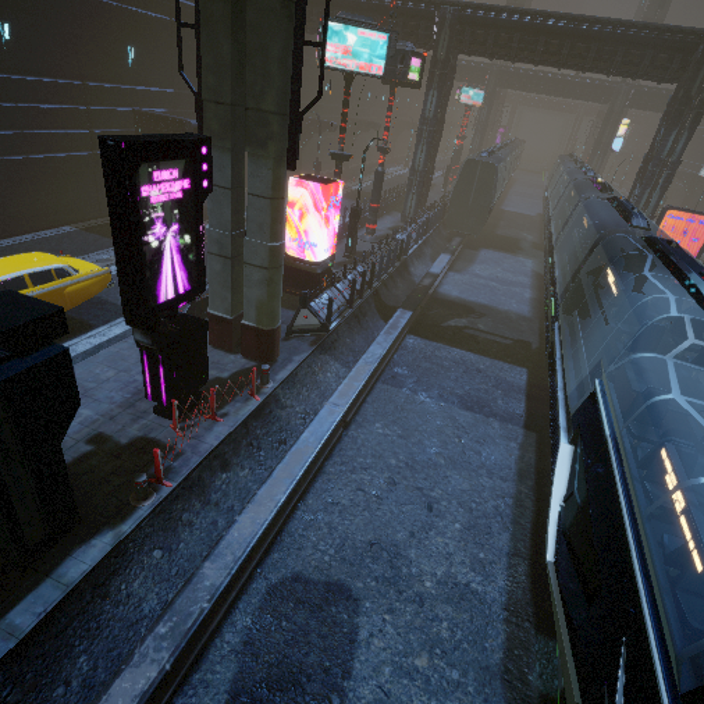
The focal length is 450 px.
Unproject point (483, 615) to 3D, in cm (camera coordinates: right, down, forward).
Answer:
(259, 521, 857)

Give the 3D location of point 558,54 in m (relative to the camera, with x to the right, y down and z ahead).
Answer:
(11.19, -16.01, 24.48)

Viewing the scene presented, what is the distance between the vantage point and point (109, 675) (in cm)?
681

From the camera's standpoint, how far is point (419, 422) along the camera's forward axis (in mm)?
13705

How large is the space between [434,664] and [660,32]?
30546mm

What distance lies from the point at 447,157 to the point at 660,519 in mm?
81296

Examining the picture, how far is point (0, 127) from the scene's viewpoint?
17.8m

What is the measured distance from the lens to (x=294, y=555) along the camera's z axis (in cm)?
916

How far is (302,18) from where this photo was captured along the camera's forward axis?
9.35 m

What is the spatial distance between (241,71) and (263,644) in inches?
465

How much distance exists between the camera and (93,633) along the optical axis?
277 inches

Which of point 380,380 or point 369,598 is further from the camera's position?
point 380,380

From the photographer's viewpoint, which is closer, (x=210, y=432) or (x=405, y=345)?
(x=210, y=432)

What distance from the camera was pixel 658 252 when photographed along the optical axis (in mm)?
10552

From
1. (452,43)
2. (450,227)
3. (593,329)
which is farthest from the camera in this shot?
(450,227)

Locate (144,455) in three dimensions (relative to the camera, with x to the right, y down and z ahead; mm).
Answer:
(-4466, 2247, 9560)

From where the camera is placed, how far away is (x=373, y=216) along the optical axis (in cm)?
2582

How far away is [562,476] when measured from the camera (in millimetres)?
8481

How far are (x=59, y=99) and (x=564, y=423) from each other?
75.9ft

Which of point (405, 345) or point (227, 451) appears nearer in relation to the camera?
point (227, 451)

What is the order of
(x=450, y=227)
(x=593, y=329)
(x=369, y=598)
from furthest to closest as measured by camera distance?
(x=450, y=227) > (x=593, y=329) > (x=369, y=598)

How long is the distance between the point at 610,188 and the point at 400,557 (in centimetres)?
1999

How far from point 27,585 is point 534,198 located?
6439 cm
